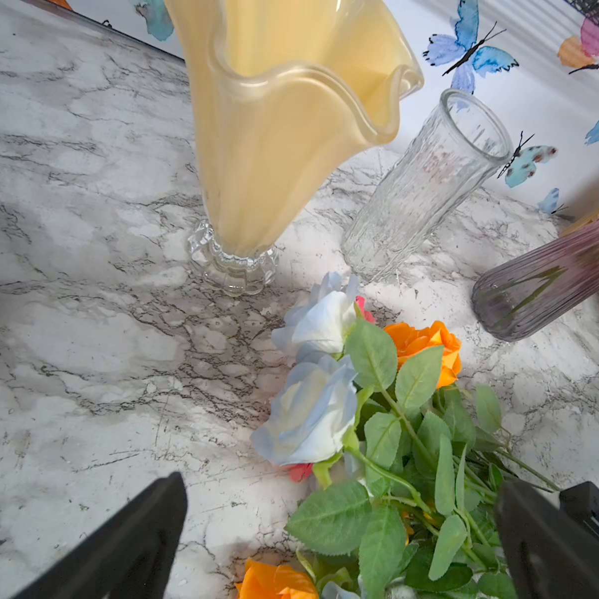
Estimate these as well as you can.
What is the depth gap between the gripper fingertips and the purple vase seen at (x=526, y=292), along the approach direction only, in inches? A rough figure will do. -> 12 in
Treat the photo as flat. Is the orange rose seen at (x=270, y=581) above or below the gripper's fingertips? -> below
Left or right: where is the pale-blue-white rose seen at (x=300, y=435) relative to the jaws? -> left
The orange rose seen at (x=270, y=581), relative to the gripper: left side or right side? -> left
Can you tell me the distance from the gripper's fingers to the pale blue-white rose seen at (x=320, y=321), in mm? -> 166 mm
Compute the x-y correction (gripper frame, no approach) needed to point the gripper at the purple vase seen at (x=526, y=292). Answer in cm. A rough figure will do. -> right 23 cm / down 8 cm
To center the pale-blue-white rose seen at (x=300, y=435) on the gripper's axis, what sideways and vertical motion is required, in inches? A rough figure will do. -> left 1 in / down 3 in
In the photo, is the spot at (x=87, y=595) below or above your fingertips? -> below
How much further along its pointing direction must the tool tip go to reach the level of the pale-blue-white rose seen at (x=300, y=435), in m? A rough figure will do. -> 0.09 m
